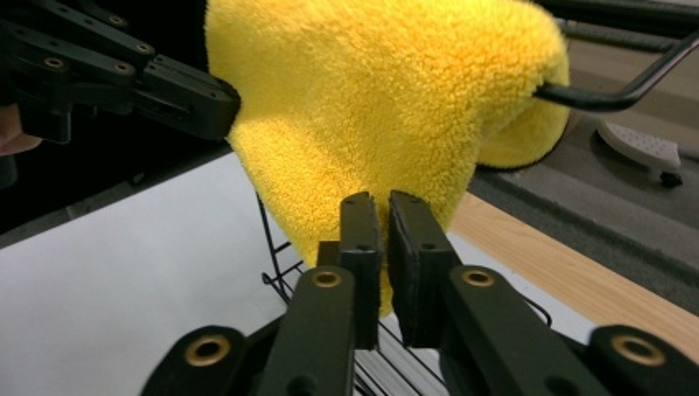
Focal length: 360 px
<question>The point at x=693, y=122 or the point at x=521, y=289: which one is nearer the camera?</question>
<answer>point at x=521, y=289</answer>
<question>Estimate the camera's range to the point at x=363, y=281. Report lengths in cm.</question>
<answer>7.7</answer>
<question>What depth does the camera see the point at x=472, y=180 at? Report lengths in cm.</question>
<answer>148.1</answer>
<question>Report the depth difference of the point at x=221, y=185 with respect to the point at x=520, y=256. Report lengths in cm.</question>
<answer>8.8</answer>
<question>From where this photo was taken, how far away is the point at x=416, y=61? Report lengths in cm.</question>
<answer>11.1</answer>
<question>Please estimate how far the point at x=363, y=281 lies from the point at x=472, y=180. Report lengths in cm.</question>
<answer>149.6</answer>
<question>I want to know how far the point at x=521, y=289 is from the point at x=416, y=61. Report lengths in cm.</question>
<answer>31.6</answer>
